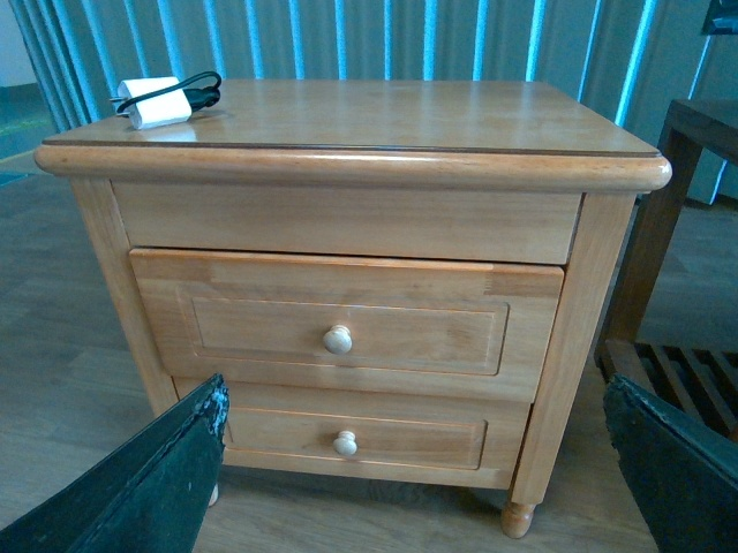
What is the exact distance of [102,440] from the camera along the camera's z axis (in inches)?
28.73

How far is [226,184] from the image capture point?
13.82 inches

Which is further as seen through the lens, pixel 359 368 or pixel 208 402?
pixel 359 368

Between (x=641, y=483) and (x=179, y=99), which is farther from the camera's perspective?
(x=179, y=99)

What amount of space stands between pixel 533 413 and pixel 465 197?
243mm

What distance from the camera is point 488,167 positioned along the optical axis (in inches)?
12.41

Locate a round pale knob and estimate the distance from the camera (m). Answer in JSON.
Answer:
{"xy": [338, 340], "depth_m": 0.404}

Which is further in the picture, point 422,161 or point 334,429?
point 334,429

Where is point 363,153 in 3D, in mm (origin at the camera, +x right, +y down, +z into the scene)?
(-4, -90, 322)

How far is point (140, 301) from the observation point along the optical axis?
0.43 m

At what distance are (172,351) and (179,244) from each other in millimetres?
127

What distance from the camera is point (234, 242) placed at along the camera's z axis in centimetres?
38.2

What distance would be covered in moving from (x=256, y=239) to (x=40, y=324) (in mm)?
914

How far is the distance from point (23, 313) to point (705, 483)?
4.277 ft

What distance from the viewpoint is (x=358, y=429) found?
496mm

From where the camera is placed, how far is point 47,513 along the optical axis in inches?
2.39

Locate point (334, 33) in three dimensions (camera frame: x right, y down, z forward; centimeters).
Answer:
(-11.3, -80.1, 147.1)

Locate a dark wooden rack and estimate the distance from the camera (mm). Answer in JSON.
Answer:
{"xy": [652, 229], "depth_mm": 703}

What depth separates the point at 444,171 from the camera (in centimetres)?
31.9
